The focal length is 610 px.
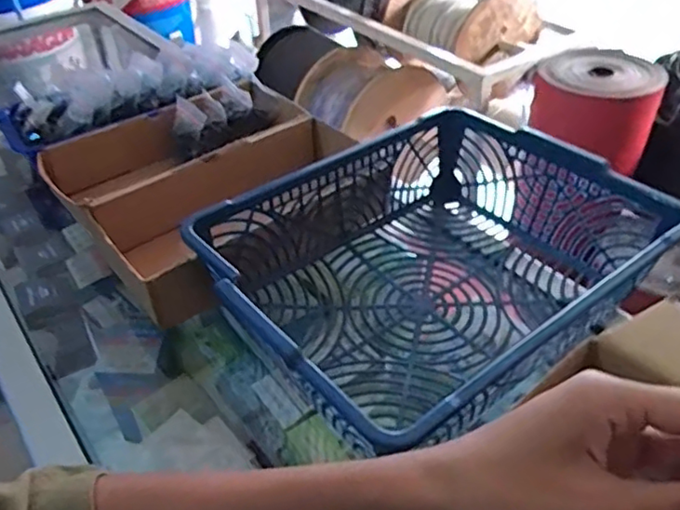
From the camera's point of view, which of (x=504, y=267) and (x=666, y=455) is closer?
(x=666, y=455)

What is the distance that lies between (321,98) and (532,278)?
1.397 m

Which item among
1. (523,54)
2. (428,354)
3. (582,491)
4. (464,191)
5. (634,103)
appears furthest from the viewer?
(523,54)

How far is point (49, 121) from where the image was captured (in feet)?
2.101

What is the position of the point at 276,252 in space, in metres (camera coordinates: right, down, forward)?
(-0.052, -0.002, 0.498)

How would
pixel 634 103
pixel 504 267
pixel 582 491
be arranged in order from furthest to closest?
pixel 634 103 > pixel 504 267 > pixel 582 491

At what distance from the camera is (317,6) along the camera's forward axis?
5.946 ft

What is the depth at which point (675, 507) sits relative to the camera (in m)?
0.206

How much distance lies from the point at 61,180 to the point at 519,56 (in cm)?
120.4

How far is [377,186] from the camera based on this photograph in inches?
21.60

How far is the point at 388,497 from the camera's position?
23.7 cm

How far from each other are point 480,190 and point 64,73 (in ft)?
1.638

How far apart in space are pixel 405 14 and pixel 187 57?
3.706ft

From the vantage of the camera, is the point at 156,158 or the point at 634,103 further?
the point at 634,103

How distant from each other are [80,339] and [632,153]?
1.204 metres

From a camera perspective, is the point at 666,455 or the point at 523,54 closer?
the point at 666,455

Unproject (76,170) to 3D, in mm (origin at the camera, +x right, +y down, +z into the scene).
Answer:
(-273, -88, 612)

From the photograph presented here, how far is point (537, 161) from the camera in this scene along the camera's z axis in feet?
1.705

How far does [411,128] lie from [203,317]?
300 mm

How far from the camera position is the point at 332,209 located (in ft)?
1.700

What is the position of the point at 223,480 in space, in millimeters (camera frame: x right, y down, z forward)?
(-52, 100, 266)

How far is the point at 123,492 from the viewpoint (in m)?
0.275

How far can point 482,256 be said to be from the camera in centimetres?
52.5
